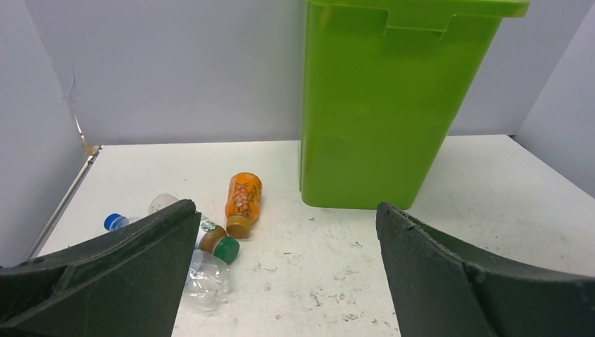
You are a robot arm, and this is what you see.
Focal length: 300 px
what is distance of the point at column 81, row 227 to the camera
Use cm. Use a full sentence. The point at column 81, row 227 has a depth from the camera of 52.1 centimeters.
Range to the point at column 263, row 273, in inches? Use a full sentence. The camera sees the point at column 263, row 273 at a depth of 18.7 inches.
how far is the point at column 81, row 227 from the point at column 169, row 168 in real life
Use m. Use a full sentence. The 3D distance between the point at column 169, row 168 and the point at column 81, row 227 comes to 0.200 meters.
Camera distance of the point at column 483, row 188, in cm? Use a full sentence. Along the camera's viewing axis, the point at column 483, row 188 is 67.7 centimeters out.
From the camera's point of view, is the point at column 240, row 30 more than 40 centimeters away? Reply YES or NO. YES
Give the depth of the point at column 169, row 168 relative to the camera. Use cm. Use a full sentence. The z-distance from the camera to the point at column 169, row 168 is 66.5 centimeters.
